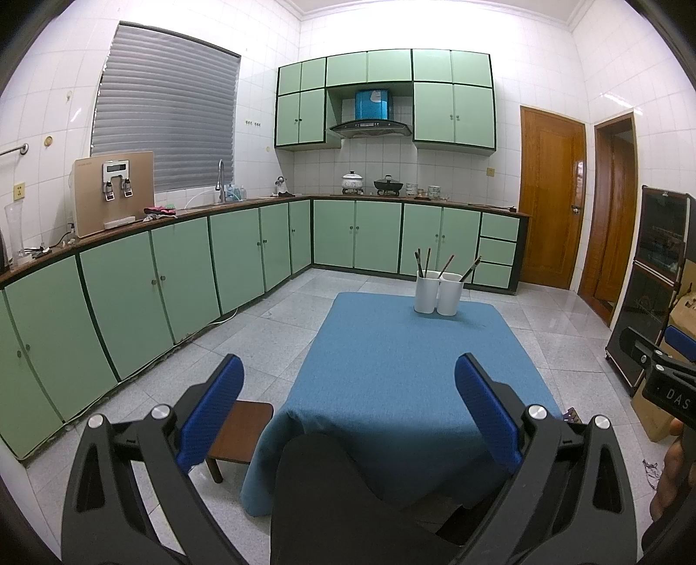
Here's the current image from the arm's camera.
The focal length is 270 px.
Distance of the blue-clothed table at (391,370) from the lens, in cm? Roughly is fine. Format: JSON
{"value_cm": 58}
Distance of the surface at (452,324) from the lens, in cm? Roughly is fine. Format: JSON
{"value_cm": 77}
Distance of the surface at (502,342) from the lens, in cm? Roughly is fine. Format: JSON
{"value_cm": 66}
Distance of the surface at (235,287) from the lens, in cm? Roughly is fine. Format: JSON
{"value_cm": 178}
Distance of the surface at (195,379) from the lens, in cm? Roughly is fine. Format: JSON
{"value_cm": 115}
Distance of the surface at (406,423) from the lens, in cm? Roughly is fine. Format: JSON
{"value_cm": 43}
